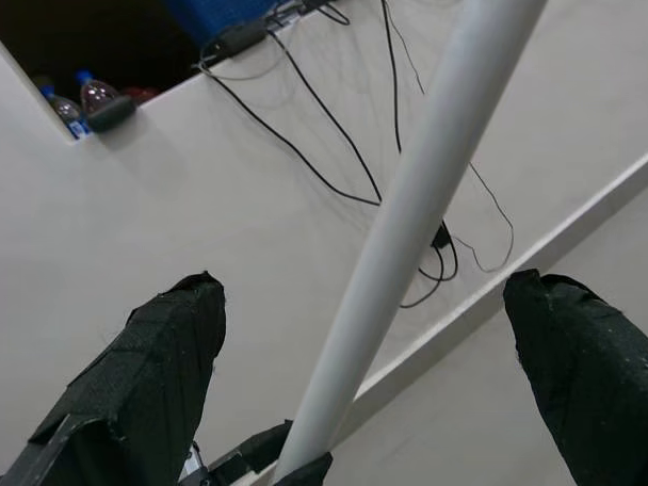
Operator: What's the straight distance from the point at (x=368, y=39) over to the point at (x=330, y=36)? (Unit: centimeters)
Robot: 7.5
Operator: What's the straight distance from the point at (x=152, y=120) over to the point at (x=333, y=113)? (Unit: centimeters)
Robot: 32.0
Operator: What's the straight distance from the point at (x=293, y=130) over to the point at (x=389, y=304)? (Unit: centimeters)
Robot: 63.1
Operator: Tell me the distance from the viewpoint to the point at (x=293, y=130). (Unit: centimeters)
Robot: 80.0
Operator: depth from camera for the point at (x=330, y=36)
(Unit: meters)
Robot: 0.794
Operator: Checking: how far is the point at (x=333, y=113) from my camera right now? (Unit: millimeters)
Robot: 818
